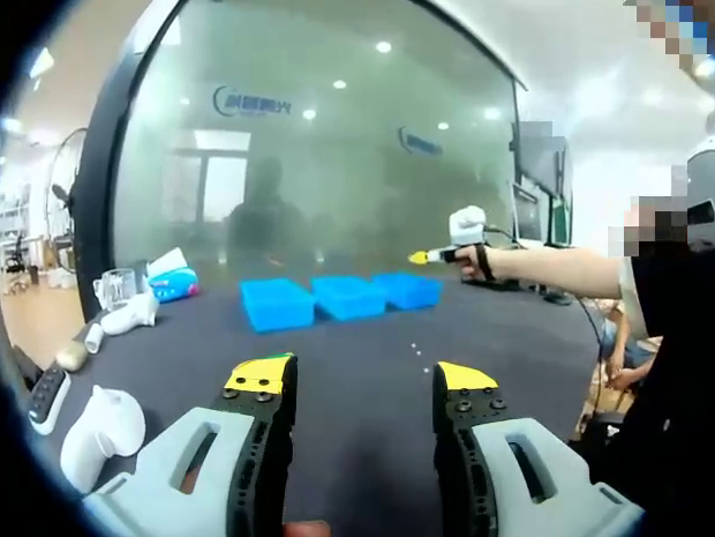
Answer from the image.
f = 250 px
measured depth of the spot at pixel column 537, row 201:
36.4 inches
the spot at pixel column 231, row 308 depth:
18.7 inches
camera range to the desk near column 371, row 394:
9.9 inches
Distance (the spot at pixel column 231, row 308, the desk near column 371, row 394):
14.5 inches
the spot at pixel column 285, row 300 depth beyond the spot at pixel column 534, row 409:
8.6 inches
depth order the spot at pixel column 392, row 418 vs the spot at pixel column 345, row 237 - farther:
the spot at pixel column 345, row 237
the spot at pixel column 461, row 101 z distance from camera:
36.0 inches
